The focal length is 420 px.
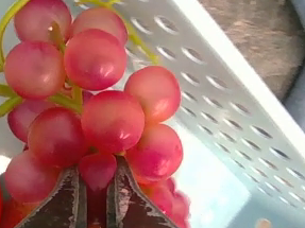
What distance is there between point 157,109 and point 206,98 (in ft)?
0.167

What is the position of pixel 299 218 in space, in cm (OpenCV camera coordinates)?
(7.8, 5.6, 23.1)

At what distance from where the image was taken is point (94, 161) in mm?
120

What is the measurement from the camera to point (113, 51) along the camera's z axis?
11.7 centimetres

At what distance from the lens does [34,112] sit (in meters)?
0.129

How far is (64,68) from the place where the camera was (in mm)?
120

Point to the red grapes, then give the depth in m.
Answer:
[89,107], 0.116 m

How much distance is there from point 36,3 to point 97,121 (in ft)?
0.139

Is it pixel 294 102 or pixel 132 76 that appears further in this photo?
pixel 294 102

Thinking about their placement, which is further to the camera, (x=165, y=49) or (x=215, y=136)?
(x=215, y=136)

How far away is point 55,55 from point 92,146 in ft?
0.094

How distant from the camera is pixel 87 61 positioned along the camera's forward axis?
11.5 cm

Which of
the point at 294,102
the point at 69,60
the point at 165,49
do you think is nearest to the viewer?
the point at 69,60

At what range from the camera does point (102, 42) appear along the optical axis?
0.116 metres

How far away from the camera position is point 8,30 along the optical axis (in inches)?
6.69

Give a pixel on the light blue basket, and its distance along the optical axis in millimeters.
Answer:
(184,38), 137 millimeters

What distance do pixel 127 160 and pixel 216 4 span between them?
0.125 meters

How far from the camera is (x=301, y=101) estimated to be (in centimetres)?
25.1

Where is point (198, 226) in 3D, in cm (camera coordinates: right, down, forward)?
(2.7, 6.7, 25.1)
